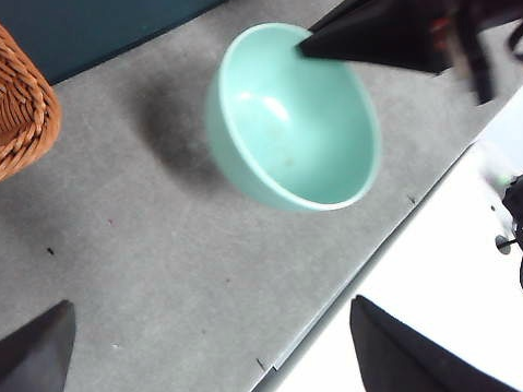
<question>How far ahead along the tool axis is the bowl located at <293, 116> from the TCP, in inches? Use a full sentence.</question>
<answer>The axial distance from the jaws to the bowl located at <293, 116> is 10.5 in.</answer>
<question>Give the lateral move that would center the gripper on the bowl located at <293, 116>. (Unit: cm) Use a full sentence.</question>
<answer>Compared with the fingertips, the bowl located at <293, 116> sits off to the side by 5.8 cm to the right.</answer>
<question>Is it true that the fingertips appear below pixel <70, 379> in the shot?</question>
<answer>No.</answer>
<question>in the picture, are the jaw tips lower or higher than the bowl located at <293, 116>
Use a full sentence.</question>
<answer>The jaw tips are lower in the picture.</answer>
